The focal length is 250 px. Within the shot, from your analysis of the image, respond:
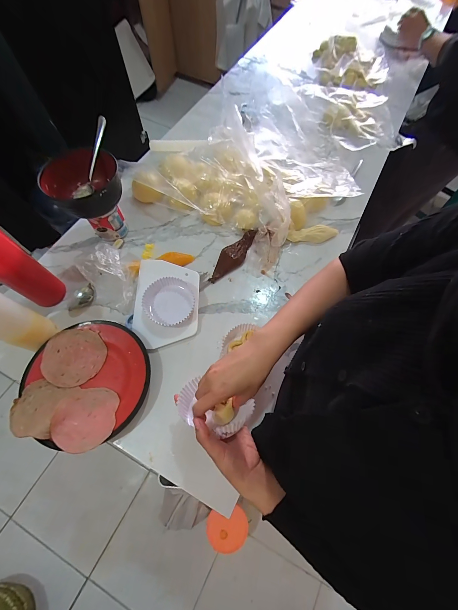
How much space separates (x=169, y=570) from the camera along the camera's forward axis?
98.6 cm

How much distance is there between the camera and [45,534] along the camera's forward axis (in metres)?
1.01

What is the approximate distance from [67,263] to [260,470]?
56.7 centimetres

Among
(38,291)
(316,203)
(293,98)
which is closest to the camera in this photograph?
(38,291)

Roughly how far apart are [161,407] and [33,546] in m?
1.16

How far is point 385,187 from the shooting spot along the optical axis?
106.1cm

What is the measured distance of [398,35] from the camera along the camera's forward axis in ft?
3.10

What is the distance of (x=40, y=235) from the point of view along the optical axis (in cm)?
128.3

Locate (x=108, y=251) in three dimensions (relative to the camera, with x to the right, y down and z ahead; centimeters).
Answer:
(-23.3, -10.3, 50.0)

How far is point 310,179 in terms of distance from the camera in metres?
0.61

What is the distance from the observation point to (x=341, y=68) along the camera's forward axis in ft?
2.79

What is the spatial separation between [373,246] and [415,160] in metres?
0.95

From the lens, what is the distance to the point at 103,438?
0.41m

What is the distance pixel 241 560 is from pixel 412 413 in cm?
127.4

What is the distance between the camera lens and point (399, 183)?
1048 mm

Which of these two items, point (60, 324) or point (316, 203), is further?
point (316, 203)

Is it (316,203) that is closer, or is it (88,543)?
(316,203)

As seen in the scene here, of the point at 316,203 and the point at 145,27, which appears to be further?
the point at 145,27

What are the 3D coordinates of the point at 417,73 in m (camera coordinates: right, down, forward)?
(0.657, -0.805, 0.891)

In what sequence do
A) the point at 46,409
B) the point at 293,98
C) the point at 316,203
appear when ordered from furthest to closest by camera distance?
1. the point at 293,98
2. the point at 316,203
3. the point at 46,409

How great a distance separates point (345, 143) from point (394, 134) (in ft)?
0.69

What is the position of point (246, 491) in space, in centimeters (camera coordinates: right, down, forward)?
(2.4, 24.1, 31.8)

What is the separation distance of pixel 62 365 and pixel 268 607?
1.22m
